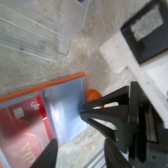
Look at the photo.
Prompt: Identify whether the red gold-lettered VIP card at (19, 128) is left or right of the gripper in the image. Reply in plain English.
Response: It's left for the red gold-lettered VIP card at (19, 128).

